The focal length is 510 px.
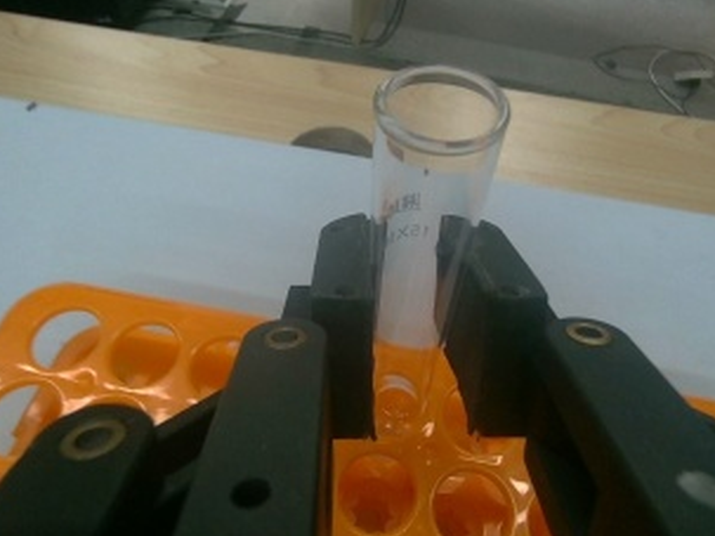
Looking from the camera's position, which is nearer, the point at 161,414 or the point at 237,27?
the point at 161,414

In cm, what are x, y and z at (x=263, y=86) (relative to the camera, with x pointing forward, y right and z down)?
(31.5, -5.7, -11.1)

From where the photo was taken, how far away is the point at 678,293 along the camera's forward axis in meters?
0.213

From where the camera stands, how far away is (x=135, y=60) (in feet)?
1.064

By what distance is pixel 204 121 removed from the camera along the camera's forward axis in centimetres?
29.3

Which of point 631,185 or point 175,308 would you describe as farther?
point 631,185

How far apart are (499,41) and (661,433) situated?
172.4 cm

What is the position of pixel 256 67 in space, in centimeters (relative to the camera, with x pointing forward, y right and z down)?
(32.5, -6.4, -12.7)

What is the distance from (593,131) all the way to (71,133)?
0.287 meters

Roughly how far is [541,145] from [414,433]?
0.720 feet

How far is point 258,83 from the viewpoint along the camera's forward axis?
0.315 m

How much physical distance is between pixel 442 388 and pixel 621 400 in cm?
6.3

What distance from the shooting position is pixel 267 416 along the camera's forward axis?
59mm

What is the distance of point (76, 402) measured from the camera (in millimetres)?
130

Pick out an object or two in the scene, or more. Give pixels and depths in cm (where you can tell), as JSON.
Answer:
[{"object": "clear glass test tube", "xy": [437, 204]}, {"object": "orange rack", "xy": [107, 345], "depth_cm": 13.8}]

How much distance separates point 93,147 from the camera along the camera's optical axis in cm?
25.0

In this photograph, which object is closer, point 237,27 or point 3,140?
point 3,140

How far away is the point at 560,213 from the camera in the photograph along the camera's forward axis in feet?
0.779
